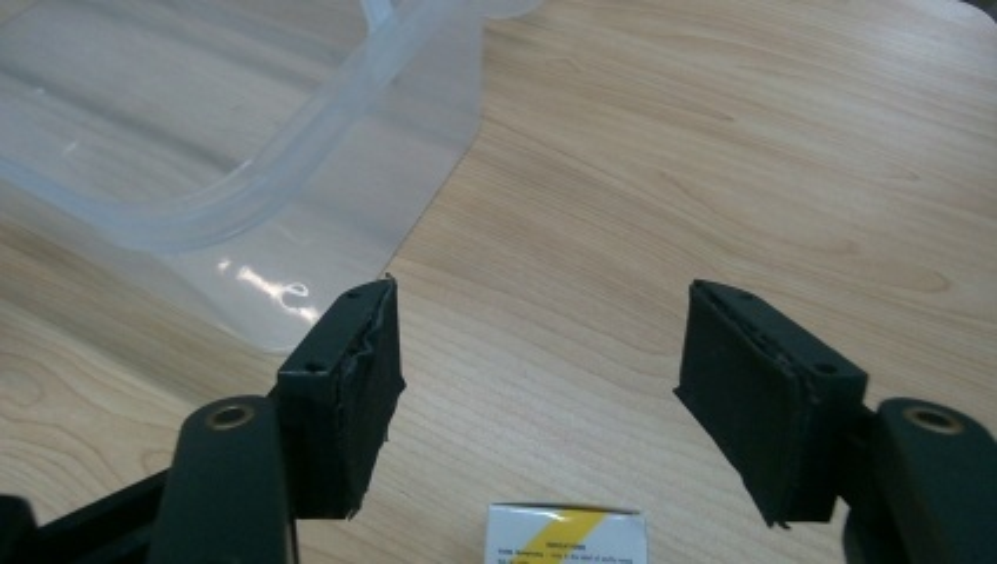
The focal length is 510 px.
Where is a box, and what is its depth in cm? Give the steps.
Location: (544, 534)
Edge pixels: (487, 533), (645, 533)
Span in pixels = 645 - 487 = 158 px
True span ≈ 4.3 cm
Depth = focal length · true span / span in pixels = 510 · 4.3 / 158 = 13.9 cm
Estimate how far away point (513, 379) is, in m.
0.211
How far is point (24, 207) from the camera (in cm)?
24.9
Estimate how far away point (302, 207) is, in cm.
25.1
